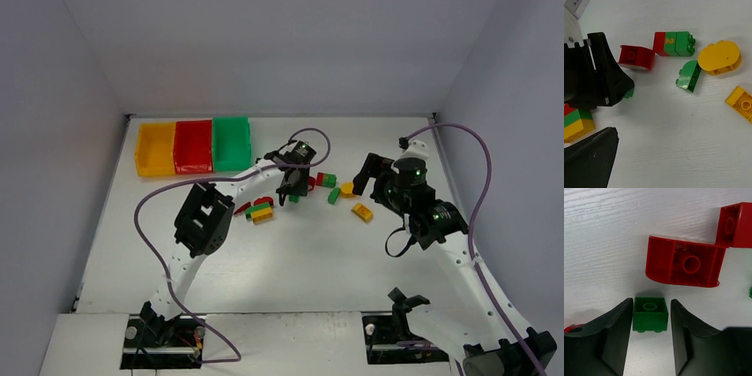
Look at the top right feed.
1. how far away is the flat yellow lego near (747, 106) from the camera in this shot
33.5 centimeters
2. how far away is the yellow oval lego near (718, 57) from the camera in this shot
34.6 centimeters
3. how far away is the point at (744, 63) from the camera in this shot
35.8 centimeters
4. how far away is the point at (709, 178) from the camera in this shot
35.2 centimeters
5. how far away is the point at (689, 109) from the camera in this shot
38.4 centimeters
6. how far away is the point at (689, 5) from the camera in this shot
41.4 centimeters
